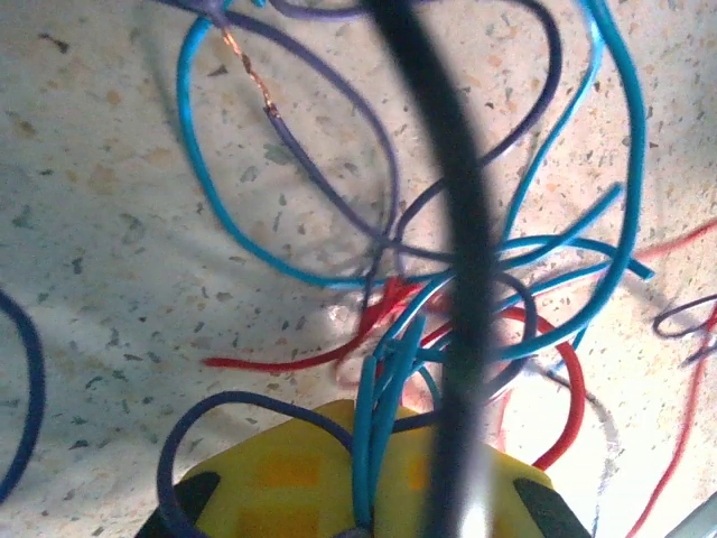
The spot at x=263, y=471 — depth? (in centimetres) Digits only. 6.4
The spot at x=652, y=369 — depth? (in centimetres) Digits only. 16.6
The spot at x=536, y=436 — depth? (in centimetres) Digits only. 14.5
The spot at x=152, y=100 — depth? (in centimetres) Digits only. 6.6
